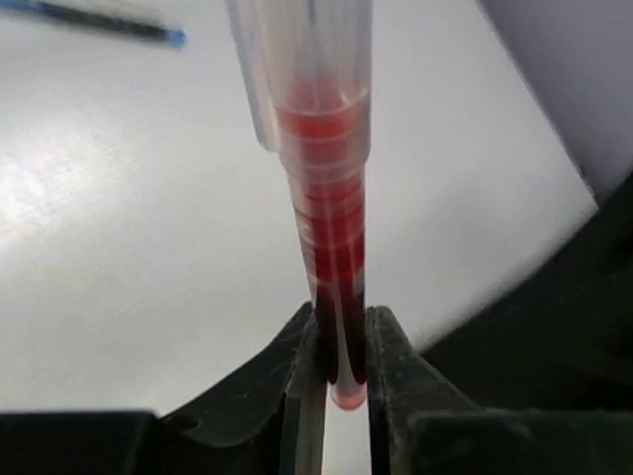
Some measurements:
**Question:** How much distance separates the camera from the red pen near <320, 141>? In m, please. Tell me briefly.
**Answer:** Depth: 0.072 m.

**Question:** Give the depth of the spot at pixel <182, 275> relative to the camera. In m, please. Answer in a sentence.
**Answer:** I'd estimate 0.331 m.

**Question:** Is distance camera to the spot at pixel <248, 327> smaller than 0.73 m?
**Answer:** Yes.

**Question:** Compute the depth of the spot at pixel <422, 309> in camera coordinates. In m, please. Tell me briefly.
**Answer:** Around 0.434 m.

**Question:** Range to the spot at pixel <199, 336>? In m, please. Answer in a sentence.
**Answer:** The spot at pixel <199, 336> sits about 0.324 m away.

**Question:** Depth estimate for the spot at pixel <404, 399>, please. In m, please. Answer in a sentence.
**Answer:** It's roughly 0.083 m from the lens.

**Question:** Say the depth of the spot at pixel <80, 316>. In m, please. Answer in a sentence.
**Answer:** Its depth is about 0.292 m.

